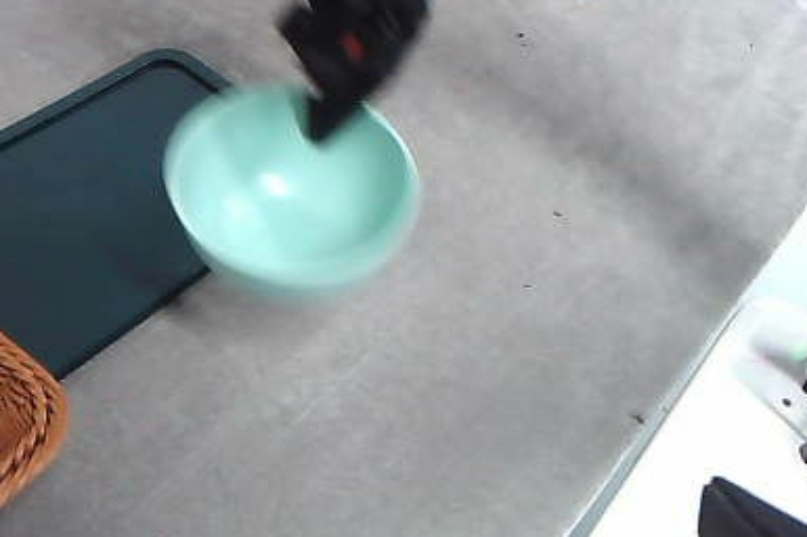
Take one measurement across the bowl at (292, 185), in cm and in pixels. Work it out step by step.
True size ≈ 13.6 cm
Opposite edges: (164, 153), (411, 226)
Apparent size = √((411 - 164)² + (226 - 153)²) = 258 px
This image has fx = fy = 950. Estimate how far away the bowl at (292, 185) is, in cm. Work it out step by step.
Distance = focal length · true size / apparent size = 950 · 13.6 / 258 = 50.1 cm
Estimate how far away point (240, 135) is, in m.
0.53
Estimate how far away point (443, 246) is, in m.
0.61
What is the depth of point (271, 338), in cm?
54.5
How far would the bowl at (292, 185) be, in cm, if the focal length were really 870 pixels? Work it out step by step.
Distance = focal length · true size / apparent size = 870 · 13.6 / 258 = 45.9 cm
